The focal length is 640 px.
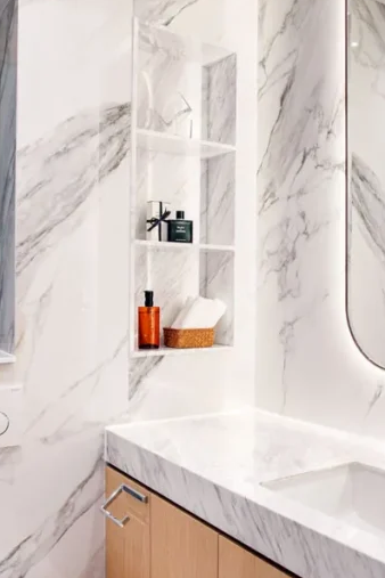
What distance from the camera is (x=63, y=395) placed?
1878mm

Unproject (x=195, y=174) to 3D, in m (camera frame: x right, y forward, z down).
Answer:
(0.01, 2.26, -0.40)

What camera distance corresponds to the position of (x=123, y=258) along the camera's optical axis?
197cm

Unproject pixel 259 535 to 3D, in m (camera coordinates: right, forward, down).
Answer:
(0.13, 1.23, 0.48)

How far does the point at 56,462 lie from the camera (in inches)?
73.5

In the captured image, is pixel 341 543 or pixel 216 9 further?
pixel 216 9

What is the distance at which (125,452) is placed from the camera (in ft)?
5.91

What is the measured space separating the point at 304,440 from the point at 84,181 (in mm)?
974

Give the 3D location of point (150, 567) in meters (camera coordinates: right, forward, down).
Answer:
(-0.10, 1.64, 0.71)

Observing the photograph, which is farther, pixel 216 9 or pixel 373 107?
pixel 216 9

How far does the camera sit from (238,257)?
2.19 m

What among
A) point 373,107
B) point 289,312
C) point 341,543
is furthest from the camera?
point 289,312

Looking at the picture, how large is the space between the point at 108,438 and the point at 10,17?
124cm

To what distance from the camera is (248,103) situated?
2237 millimetres

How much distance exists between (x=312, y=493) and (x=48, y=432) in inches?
31.4

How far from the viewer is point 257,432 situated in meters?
1.86

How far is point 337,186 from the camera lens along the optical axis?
1.87 meters

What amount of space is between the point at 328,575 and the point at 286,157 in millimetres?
1386

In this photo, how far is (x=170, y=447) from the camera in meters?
1.69

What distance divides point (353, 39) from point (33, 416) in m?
1.39

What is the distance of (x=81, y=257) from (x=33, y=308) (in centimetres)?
20

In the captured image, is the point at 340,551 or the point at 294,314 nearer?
the point at 340,551

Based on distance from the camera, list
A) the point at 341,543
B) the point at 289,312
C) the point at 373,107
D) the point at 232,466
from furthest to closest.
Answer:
the point at 289,312
the point at 373,107
the point at 232,466
the point at 341,543
